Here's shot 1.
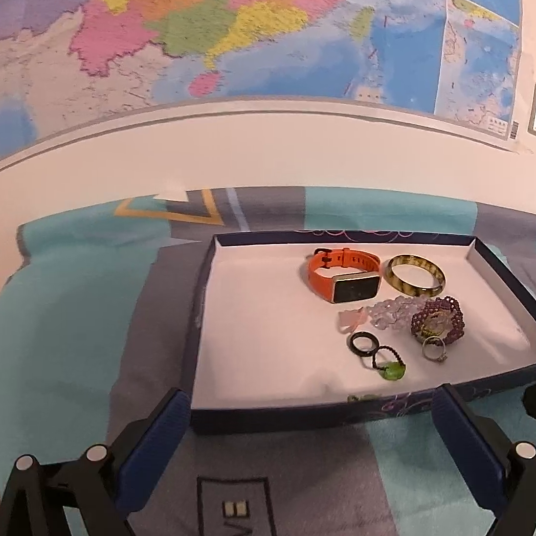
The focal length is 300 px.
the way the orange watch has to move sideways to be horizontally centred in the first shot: left.
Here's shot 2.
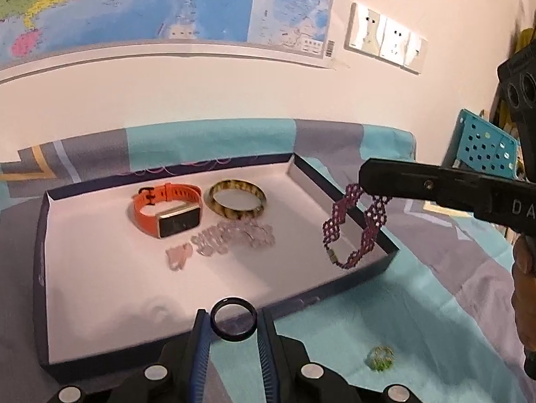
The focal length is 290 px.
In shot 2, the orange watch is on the left.
